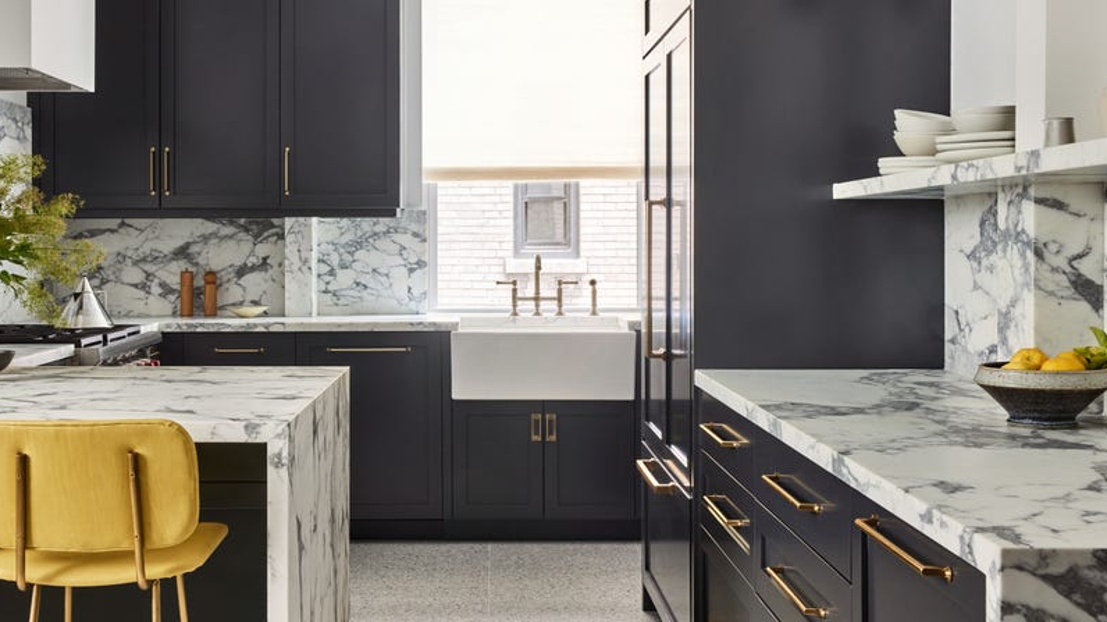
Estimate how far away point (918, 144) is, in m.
2.477
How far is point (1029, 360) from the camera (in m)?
1.967
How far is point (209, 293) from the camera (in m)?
5.082
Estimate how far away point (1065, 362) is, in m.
1.944
